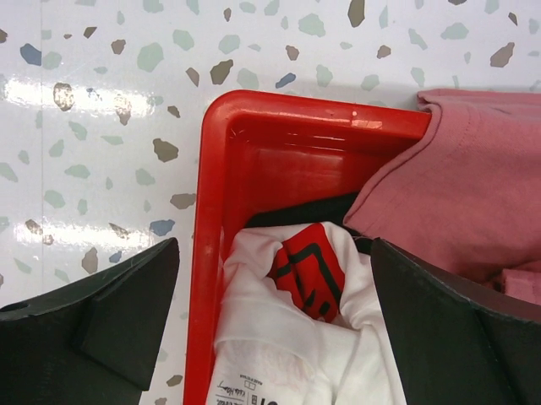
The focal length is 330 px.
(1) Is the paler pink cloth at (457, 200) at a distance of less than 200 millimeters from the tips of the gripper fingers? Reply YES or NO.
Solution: YES
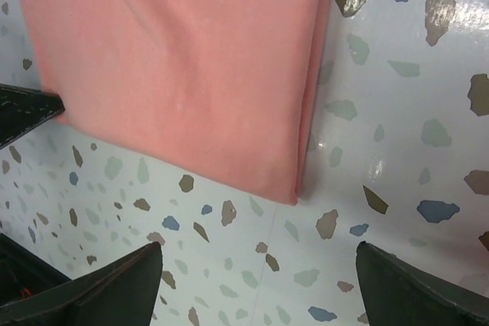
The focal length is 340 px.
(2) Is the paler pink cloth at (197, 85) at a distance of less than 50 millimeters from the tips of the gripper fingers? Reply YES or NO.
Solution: NO
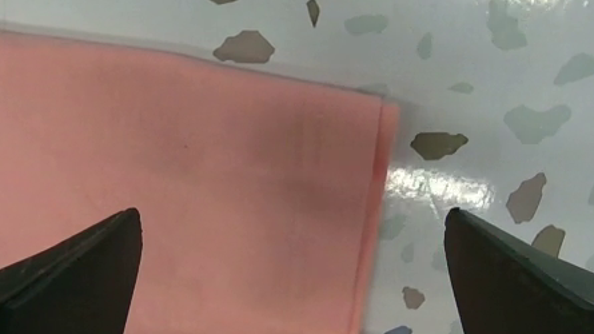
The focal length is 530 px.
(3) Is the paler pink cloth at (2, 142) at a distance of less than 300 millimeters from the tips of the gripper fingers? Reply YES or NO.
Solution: YES
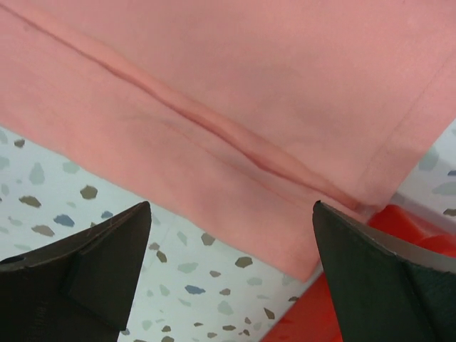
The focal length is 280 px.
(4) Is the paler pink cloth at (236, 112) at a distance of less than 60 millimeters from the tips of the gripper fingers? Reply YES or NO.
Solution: NO
